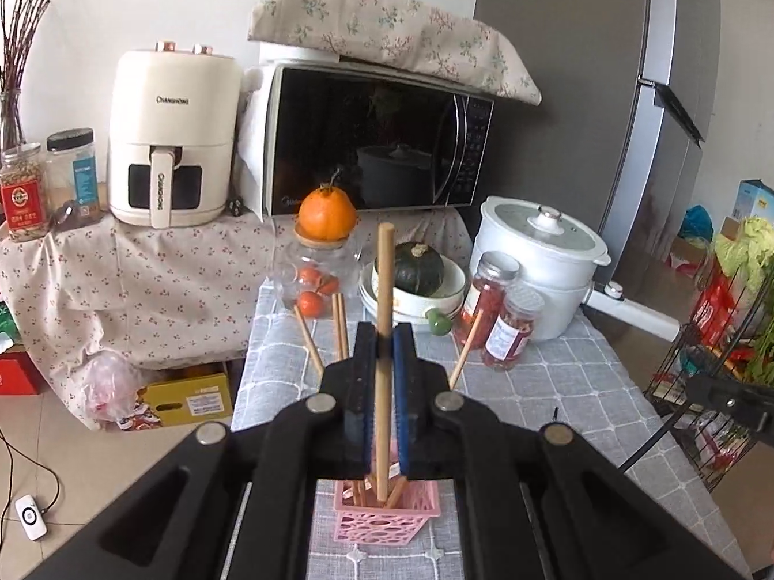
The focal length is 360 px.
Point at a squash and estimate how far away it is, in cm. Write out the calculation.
Position in the image: (419, 265)
Edge pixels: (418, 295), (420, 242)
Size in the image = sqrt((420 - 418)**2 + (295 - 242)**2) = 53 px
Real size ~ 8.0 cm
Distance = focal length * real size / size in the image = 360 * 8.0 / 53 = 54.3 cm
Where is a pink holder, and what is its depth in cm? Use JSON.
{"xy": [371, 525], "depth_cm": 20.8}
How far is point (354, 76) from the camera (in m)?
0.50
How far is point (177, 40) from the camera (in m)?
0.56
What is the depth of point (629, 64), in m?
0.53
